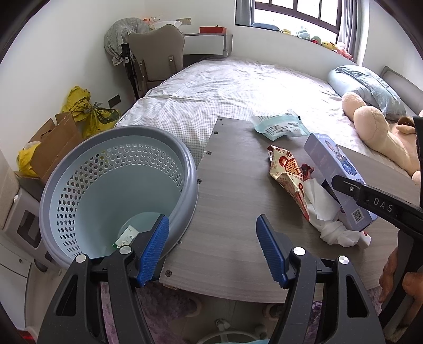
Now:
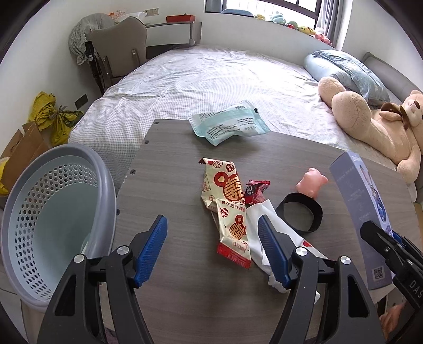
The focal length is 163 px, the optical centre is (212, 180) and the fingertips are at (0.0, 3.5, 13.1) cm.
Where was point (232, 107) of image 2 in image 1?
[283, 114]
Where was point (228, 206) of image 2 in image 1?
[293, 177]
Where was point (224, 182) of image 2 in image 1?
[285, 163]
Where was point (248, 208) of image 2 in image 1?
[304, 181]
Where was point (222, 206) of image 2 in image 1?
[290, 176]
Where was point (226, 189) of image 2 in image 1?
[288, 168]
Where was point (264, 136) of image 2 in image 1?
[305, 138]
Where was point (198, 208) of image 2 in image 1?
[266, 182]
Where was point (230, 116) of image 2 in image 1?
[282, 120]
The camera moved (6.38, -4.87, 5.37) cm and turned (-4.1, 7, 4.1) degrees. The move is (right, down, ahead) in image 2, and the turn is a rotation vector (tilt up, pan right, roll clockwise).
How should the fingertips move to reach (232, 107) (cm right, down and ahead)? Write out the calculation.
Match in image 1: (283, 114)
Lens distortion: too large to triangulate
Estimated depth ≈ 22.8 cm
Right of the camera ≈ 3.1 cm
Down from the camera ≈ -11.0 cm
From the fingertips = (right, down, depth) − fingertips = (3.1, -11.0, 22.8) − (0.0, 3.5, 13.1) = (3.1, -14.5, 9.7) cm
Would the fingertips close on that exact spot? no
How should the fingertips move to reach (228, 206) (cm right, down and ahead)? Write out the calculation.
Match in image 1: (293, 177)
Lens distortion: small
With the camera's turn undone = (293, 177) rotated by (4.1, -7, -4.1) degrees = (269, 161)
Shift in y = 161 − 206 = -45 px
Pixels from centre = 161 − 180 = -19 px
Depth = (focal length × move down − pixels from centre × move ahead) / shift = (163 × (-4.87) − (-19) × 5.37) / (-45) = (-793.81 − (-102.03)) / (-45) = -691.78 / (-45) = 15.4 cm
Right of the camera = (x − centre x) × depth / focal length = (228 − 212) × 15.4 / 163 = 1.5 cm
Down from the camera = (y − centre y) × depth / focal length = (206 − 180) × 15.4 / 163 = 2.5 cm
From the fingertips = (right, down, depth) − fingertips = (1.5, 2.5, 15.4) − (0.0, 3.5, 13.1) = (1.5, -1.0, 2.3) cm
Would the fingertips close on that exact spot? no
